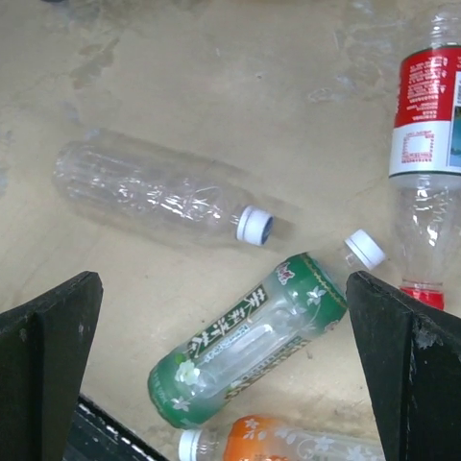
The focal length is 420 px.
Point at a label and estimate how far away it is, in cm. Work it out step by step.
Position in the image: (445, 72)
Endpoints: (435, 171), (447, 47)
Apparent size = sqrt((447 - 435)^2 + (171 - 47)^2) = 125 px
True size: about 8.8 cm
Depth = focal length * true size / apparent size = 420 * 8.8 / 125 = 29.6 cm
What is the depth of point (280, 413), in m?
0.367
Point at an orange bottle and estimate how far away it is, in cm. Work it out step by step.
Position in the image: (260, 439)
Endpoints: (181, 437), (357, 437)
Apparent size = 357 - 181 = 176 px
True size: about 14.3 cm
Depth = focal length * true size / apparent size = 420 * 14.3 / 176 = 34.1 cm
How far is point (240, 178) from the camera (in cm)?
39.3
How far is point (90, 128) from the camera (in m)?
0.452
